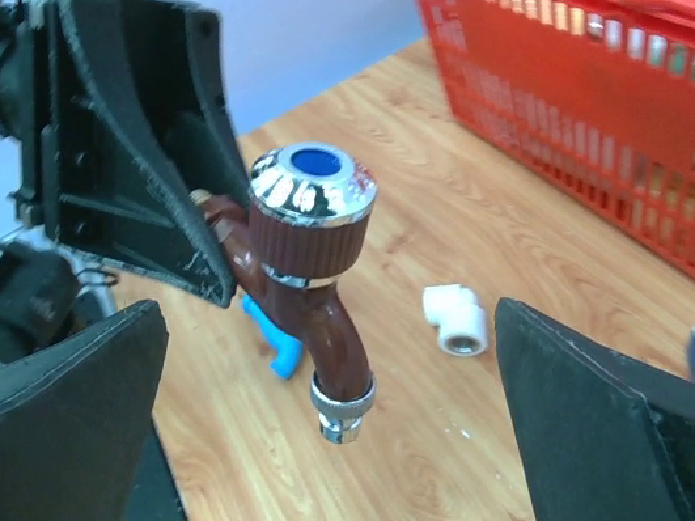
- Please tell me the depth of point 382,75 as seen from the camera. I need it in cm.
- Its depth is about 78.8 cm.
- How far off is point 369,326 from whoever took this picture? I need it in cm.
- That's 50.9 cm.
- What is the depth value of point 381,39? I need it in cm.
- It's roughly 86.1 cm from the lens.
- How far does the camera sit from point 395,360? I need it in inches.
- It's roughly 18.9 in from the lens.
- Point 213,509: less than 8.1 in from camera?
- No.
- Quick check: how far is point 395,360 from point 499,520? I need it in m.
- They're about 0.147 m apart.
